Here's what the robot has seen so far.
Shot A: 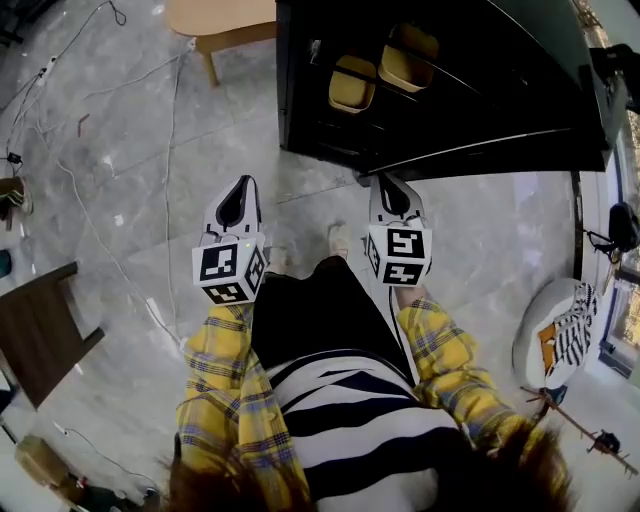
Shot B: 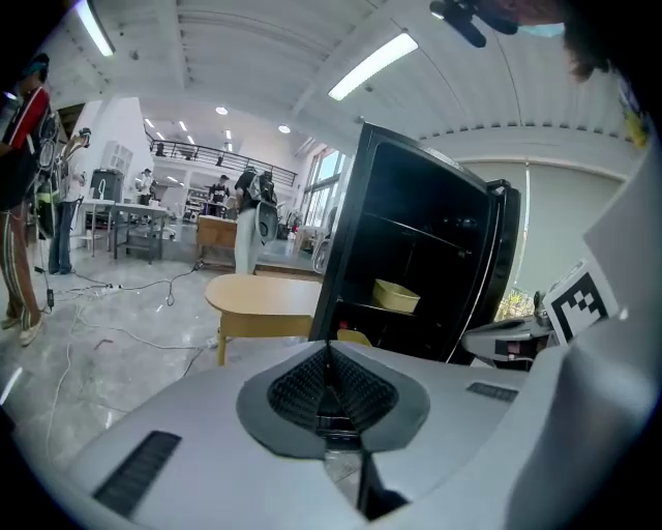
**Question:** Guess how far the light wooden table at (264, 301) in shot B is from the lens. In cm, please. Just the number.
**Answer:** 71

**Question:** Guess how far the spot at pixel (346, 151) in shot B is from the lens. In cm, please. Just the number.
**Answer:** 266

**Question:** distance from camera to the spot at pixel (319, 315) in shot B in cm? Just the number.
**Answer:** 29

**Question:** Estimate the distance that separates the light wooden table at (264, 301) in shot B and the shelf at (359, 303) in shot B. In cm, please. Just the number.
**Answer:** 52

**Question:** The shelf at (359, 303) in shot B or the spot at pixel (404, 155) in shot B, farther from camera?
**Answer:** shelf at (359, 303) in shot B

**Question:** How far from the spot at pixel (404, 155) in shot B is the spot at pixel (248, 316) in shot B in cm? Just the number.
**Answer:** 72

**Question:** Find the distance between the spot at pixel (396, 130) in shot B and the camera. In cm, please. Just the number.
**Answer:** 198

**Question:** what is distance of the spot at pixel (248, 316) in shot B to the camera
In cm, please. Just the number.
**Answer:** 58

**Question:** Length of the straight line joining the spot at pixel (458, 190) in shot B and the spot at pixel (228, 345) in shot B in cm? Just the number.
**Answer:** 133

